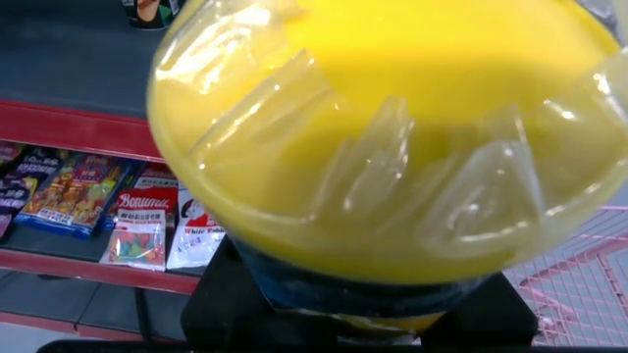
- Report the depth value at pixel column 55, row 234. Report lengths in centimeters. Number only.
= 66.1
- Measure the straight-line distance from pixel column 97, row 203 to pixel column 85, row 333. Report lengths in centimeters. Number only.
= 52.3
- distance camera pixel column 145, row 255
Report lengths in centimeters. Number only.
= 63.9
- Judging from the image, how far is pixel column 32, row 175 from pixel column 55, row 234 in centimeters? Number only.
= 18.4
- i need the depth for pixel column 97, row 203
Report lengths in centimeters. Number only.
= 68.3
